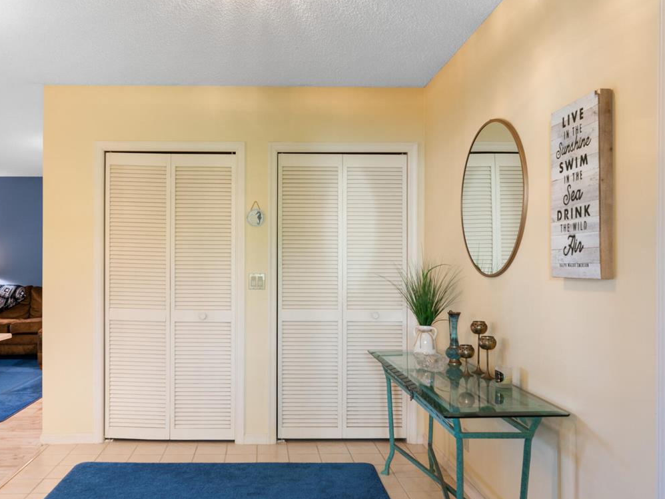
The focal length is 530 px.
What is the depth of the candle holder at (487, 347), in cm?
251.5
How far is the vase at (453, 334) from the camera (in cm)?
280.4
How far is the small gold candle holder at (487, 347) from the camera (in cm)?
251.5
